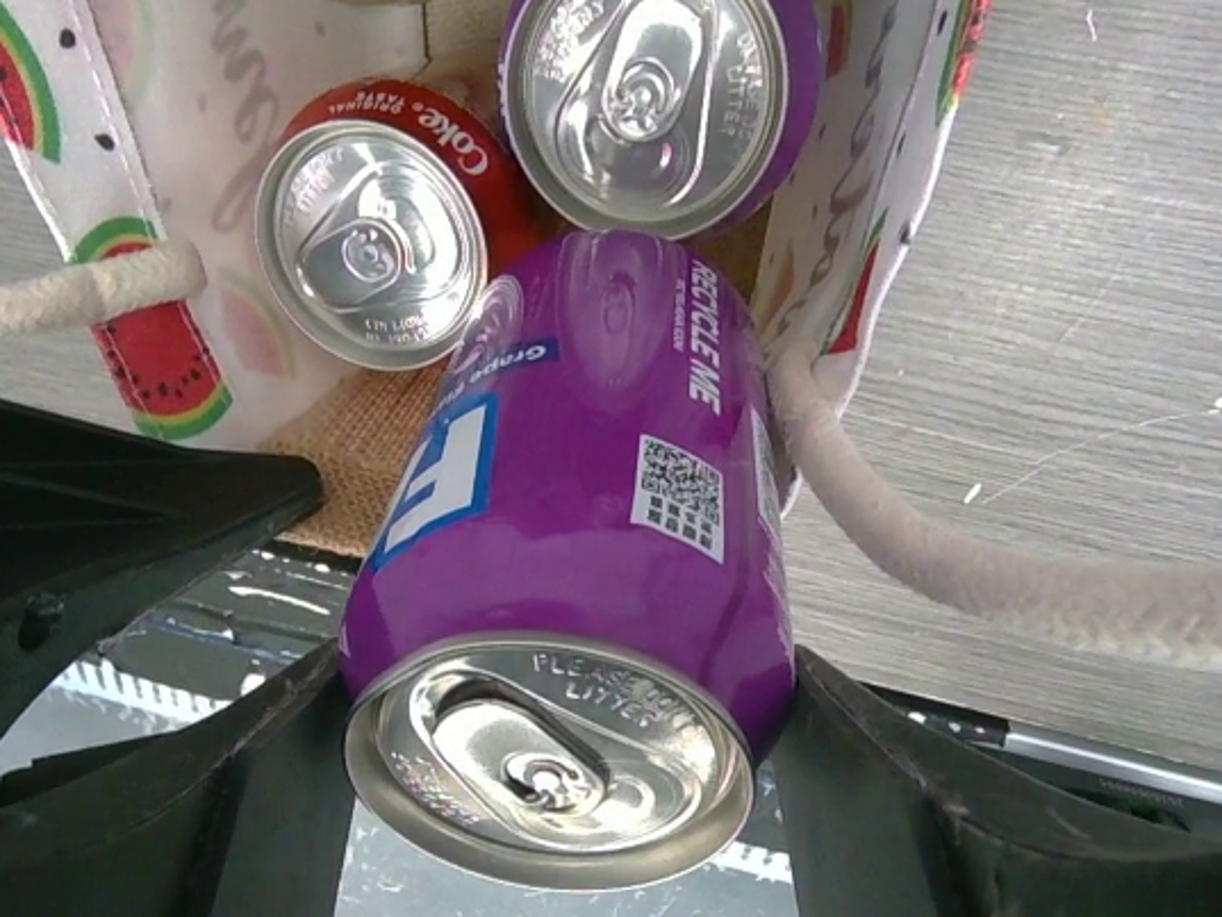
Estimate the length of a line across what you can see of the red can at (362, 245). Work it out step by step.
True size ≈ 6.1 cm
Opposite edges: (300, 324), (470, 111)
Size in pixels = √((470 - 300)² + (324 - 111)²) = 273 px
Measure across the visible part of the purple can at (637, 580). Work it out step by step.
True size ≈ 5.9 cm
Opposite edges: (396, 491), (791, 637)
Size in pixels = √((791 - 396)² + (637 - 491)²) = 421 px
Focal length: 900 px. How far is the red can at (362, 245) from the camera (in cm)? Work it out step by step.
Distance from the camera = focal length × true size / size in pixels = 900 × 6.1 / 273 = 20.1 cm
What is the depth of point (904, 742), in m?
0.10
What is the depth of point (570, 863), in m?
0.13
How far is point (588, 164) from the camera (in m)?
0.18
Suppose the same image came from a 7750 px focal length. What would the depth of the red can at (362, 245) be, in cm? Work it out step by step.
Distance from the camera = focal length × true size / size in pixels = 7750 × 6.1 / 273 = 173.2 cm
